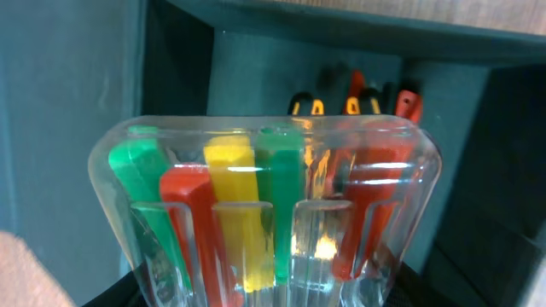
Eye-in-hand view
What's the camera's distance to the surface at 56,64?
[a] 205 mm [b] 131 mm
a
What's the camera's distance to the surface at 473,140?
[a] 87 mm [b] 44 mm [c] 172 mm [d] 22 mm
c
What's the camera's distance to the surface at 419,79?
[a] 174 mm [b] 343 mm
a
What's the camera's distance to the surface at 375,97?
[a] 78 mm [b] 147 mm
b
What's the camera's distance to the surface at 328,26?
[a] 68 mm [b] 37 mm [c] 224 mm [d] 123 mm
d
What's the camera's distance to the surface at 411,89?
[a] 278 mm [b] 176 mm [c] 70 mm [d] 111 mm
b
